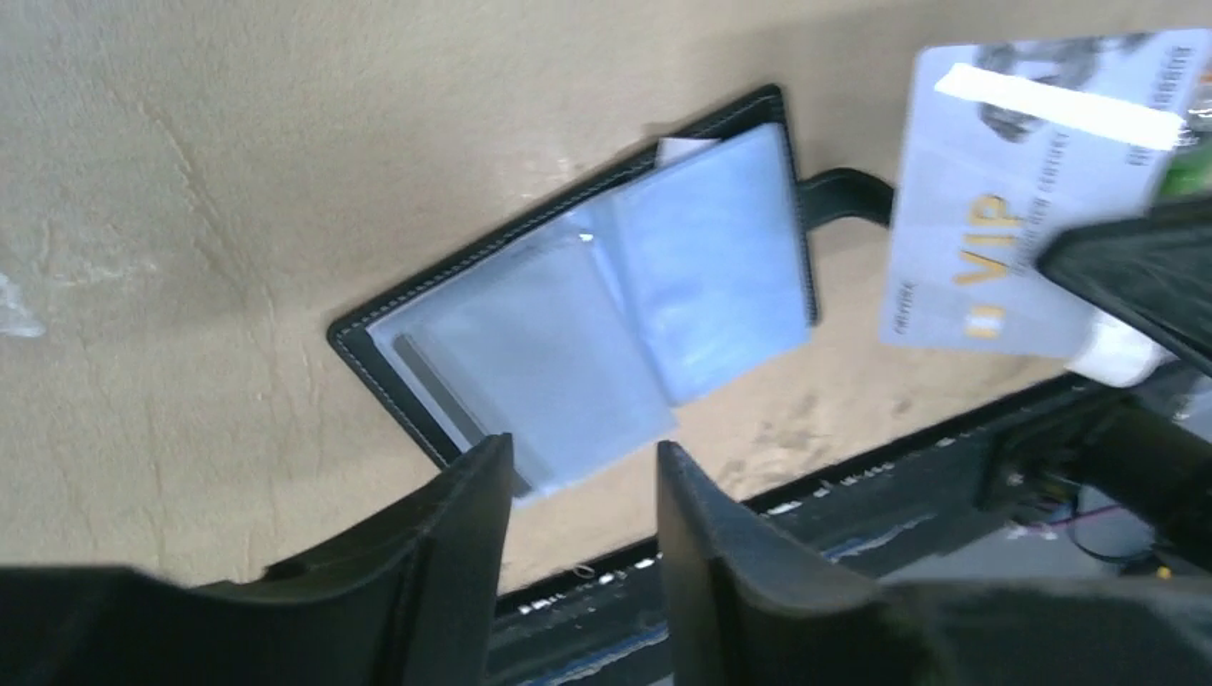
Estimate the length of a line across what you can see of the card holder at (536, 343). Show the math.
Physical size ~ 18.4 cm
Edges: (406, 429), (862, 173)
Apparent size = sqrt((862 - 406)**2 + (429 - 173)**2) = 523 px
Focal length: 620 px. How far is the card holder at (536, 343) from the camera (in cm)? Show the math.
Depth = focal length * physical size / apparent size = 620 * 18.4 / 523 = 21.8 cm
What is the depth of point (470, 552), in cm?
9.8
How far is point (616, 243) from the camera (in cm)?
19.3
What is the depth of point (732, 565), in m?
0.075
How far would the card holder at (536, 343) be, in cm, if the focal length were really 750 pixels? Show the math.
Depth = focal length * physical size / apparent size = 750 * 18.4 / 523 = 26.4 cm
